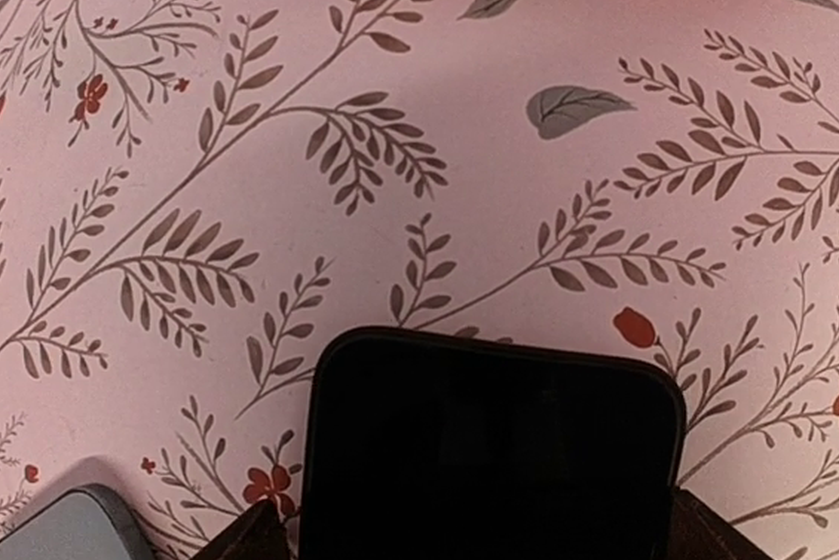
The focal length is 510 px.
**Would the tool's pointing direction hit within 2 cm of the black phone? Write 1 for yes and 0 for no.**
1

